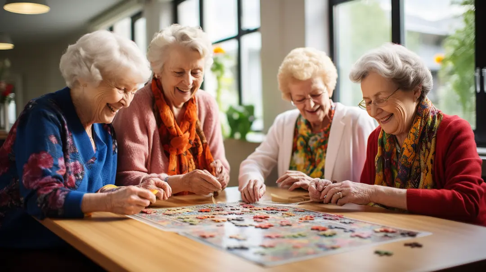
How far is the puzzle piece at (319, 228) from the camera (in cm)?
158.4
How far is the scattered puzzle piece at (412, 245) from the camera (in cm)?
137.9
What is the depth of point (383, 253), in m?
1.291
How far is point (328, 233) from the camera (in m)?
1.513
